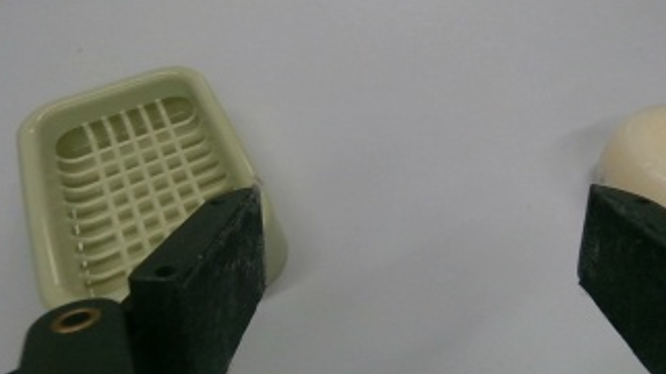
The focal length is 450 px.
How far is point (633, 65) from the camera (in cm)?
28.6
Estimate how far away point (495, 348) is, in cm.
17.6
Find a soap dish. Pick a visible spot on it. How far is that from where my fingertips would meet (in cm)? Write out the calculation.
Where the fingertips would meet: pixel (414, 218), depth ≈ 11.4 cm
Soap dish: pixel (131, 147), depth ≈ 21.7 cm
Ahead = object depth - fingertip depth = 21.7 - 11.4 = 10.3 cm
Right of the fingertips ≈ -12.9 cm
Down from the fingertips ≈ -2.7 cm
Total distance = √(ahead² + right² + down²) = √(10.3² + (-12.9)² + (-2.7)²) = 16.7 cm
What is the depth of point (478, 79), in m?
0.27
